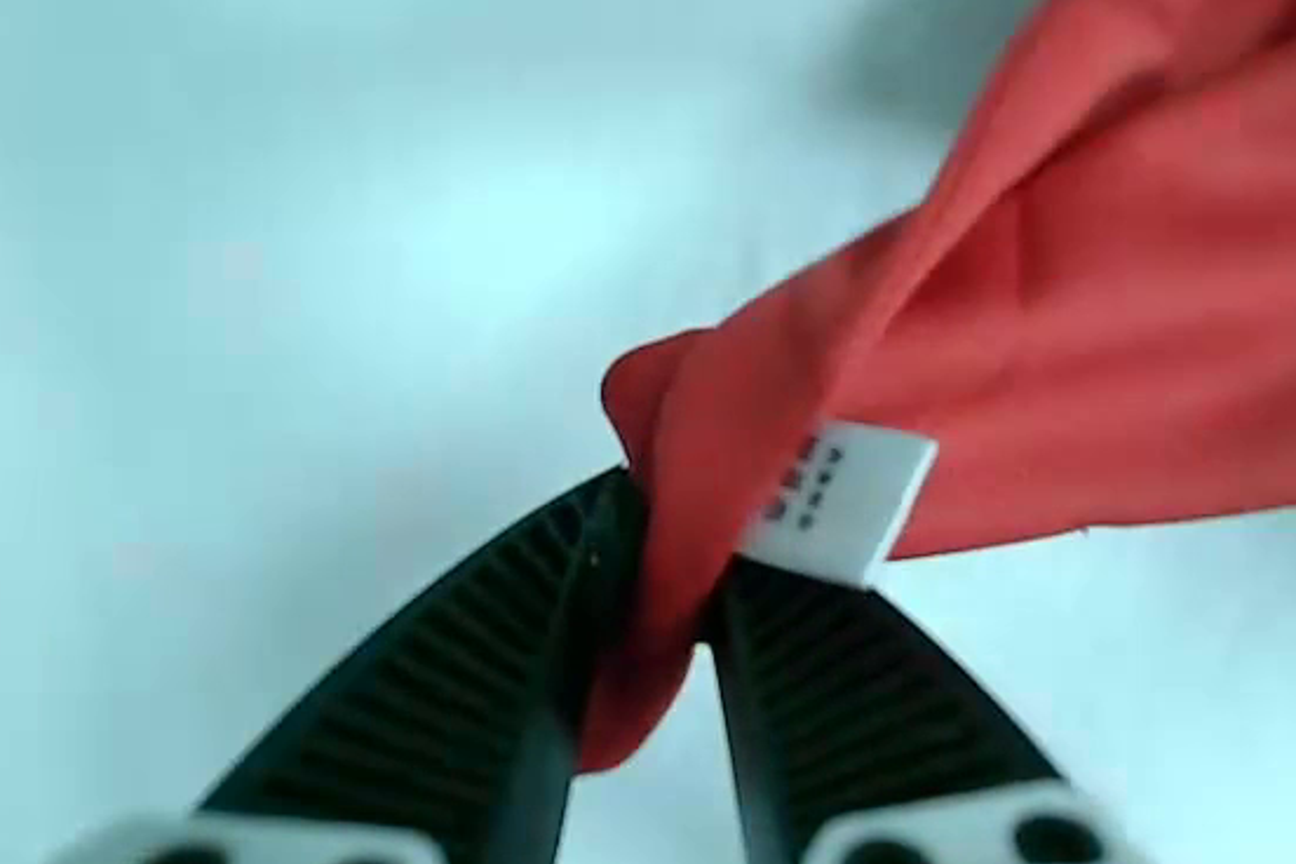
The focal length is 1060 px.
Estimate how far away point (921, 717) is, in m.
0.09
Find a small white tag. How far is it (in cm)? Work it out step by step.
Pixel: (837, 503)
Endpoints: (794, 475), (901, 529)
Span in pixels = √((901 - 794)² + (529 - 475)²) = 120 px
True span ≈ 1.4 cm
Depth = focal length · true span / span in pixels = 1060 · 1.4 / 120 = 12.4 cm
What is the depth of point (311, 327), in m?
0.28
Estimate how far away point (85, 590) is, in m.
0.30
